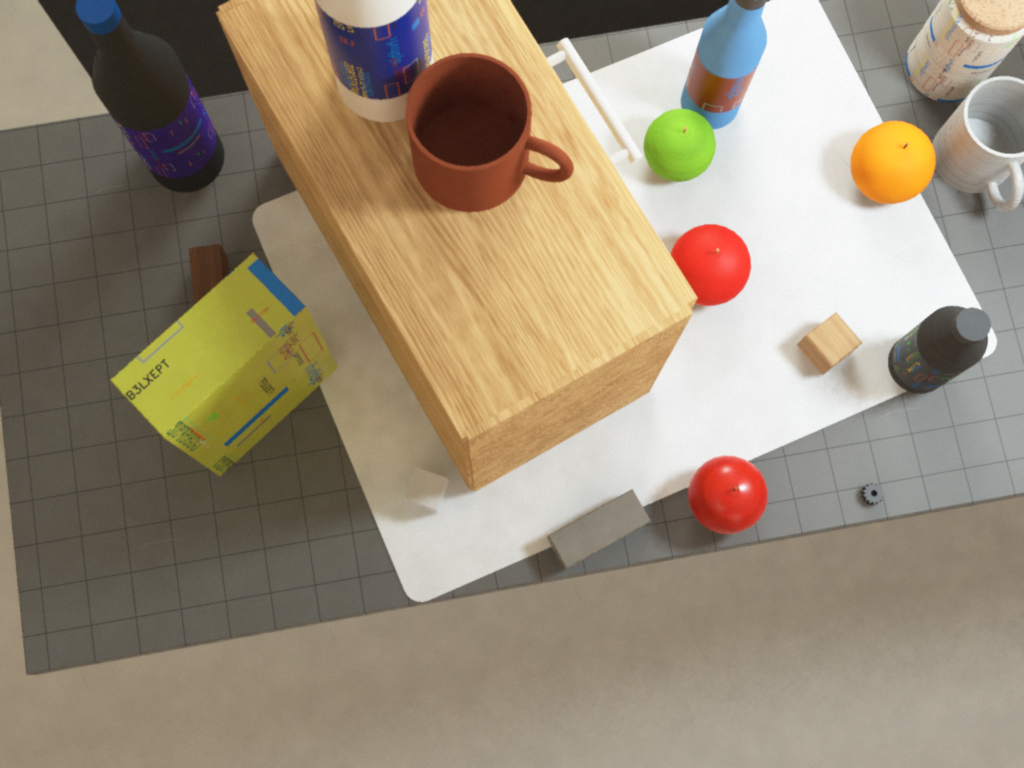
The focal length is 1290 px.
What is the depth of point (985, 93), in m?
1.246
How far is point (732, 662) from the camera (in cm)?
197.5
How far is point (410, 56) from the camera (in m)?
0.908
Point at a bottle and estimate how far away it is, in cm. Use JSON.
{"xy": [152, 100], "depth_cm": 109.4}
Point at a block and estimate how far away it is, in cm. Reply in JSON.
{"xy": [598, 529], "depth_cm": 118.7}
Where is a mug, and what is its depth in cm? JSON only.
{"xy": [995, 131], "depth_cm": 130.2}
